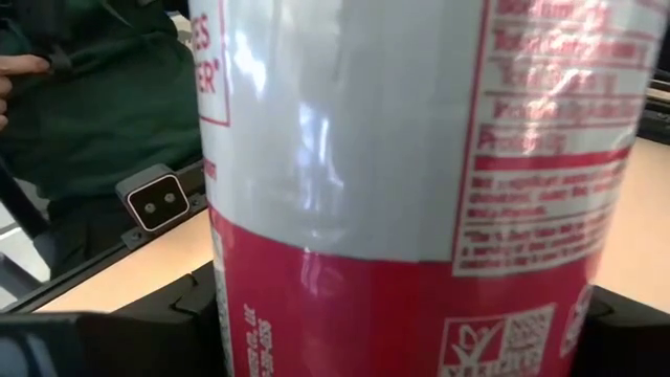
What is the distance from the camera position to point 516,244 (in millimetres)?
46

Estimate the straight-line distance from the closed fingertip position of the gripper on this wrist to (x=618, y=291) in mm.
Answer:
250

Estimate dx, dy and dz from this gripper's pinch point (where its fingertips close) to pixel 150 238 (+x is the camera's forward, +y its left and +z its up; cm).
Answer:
(24.2, 20.9, -3.1)

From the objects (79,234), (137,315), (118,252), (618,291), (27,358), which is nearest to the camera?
(27,358)

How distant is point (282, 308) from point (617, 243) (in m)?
0.341

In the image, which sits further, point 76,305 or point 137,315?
point 76,305

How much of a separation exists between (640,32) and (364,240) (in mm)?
45

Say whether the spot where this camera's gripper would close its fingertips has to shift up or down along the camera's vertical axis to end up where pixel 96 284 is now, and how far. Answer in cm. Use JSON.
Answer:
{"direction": "down", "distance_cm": 6.9}

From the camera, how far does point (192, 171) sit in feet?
1.252

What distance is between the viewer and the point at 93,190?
453 millimetres

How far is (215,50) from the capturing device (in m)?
0.049

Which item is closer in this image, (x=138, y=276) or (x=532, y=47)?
(x=532, y=47)

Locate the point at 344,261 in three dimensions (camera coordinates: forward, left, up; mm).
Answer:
(47, -1, -10)

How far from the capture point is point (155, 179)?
0.337 meters

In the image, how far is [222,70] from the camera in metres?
0.049

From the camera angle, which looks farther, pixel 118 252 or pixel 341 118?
pixel 118 252

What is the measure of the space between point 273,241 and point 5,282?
1.828 feet

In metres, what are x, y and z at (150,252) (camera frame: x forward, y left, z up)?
(0.338, 0.191, -0.062)

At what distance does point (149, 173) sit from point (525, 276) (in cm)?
37.1

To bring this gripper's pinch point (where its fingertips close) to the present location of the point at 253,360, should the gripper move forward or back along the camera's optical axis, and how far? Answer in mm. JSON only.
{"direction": "back", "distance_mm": 52}

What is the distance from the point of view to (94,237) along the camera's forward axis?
0.409 metres

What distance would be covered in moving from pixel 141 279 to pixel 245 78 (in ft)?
1.082

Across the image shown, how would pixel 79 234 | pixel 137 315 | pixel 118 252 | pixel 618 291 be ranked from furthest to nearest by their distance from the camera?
pixel 79 234 > pixel 118 252 > pixel 618 291 > pixel 137 315

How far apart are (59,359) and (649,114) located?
56.0 centimetres

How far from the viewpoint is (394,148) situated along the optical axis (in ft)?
0.140

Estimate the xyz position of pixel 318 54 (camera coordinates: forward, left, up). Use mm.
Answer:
(42, 3, 17)

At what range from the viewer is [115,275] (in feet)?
1.044
